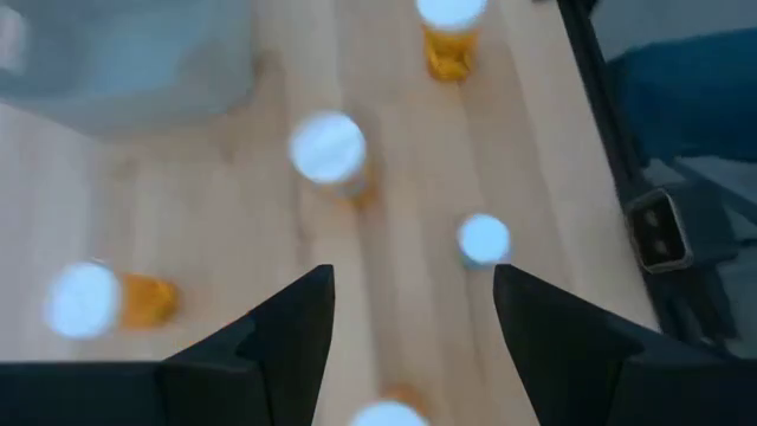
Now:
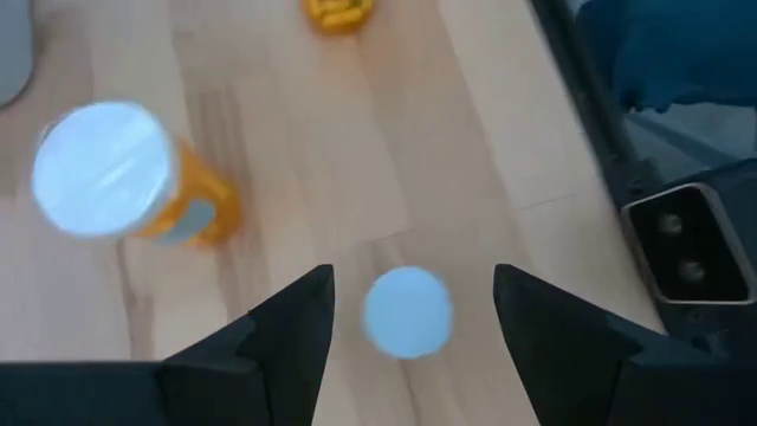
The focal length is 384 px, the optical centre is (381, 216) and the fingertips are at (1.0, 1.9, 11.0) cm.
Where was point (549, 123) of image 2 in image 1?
[583, 150]
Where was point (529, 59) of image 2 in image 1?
[574, 107]
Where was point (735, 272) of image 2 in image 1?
[679, 244]
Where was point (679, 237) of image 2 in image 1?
[655, 226]
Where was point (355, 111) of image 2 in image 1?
[454, 132]
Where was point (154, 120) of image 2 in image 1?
[356, 126]
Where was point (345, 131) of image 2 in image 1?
[447, 144]
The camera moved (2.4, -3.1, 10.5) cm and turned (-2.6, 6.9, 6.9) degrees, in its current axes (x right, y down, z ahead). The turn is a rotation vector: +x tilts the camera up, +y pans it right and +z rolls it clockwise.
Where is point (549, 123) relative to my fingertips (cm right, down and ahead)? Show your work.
In image 1: (583, 150)
Lens distortion: small
Without the rotation = (583, 150) rotated by (2.6, -6.9, -6.9) degrees = (519, 116)
Parallax in x = 519 - 549 = -30 px
Pixels from centre = 519 - 381 = 138 px
Depth = (focal length × move right - pixels from centre × move ahead) / parallax = (384 × 2.4 - 138 × 10.5) / (-30) = (921.6 - 1449) / (-30) = -527.4 / (-30) = 17.6 cm
Right of the camera = (x - centre x) × depth / focal length = (549 - 381) × 17.6 / 384 = 7.7 cm
Down from the camera = (y - centre y) × depth / focal length = (123 - 216) × 17.6 / 384 = -4.3 cm
From the fingertips = (right, down, depth) - fingertips = (7.7, -4.3, 17.6) - (1.0, 1.9, 11.0) = (6.7, -6.2, 6.6) cm
Between the fingers? no
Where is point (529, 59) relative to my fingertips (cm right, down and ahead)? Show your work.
In image 1: (574, 107)
Lens distortion: small
Without the rotation = (574, 107) rotated by (2.6, -6.9, -6.9) degrees = (507, 75)
Parallax in x = 507 - 529 = -22 px
Pixels from centre = 507 - 381 = 126 px
Depth = (focal length × move right - pixels from centre × move ahead) / parallax = (384 × 2.4 - 126 × 10.5) / (-22) = (921.6 - 1323) / (-22) = -401.4 / (-22) = 18.2 cm
Right of the camera = (x - centre x) × depth / focal length = (529 - 381) × 18.2 / 384 = 7.0 cm
Down from the camera = (y - centre y) × depth / focal length = (59 - 216) × 18.2 / 384 = -7.4 cm
From the fingertips = (right, down, depth) - fingertips = (7.0, -7.4, 18.2) - (1.0, 1.9, 11.0) = (6.0, -9.3, 7.2) cm
Between the fingers? no
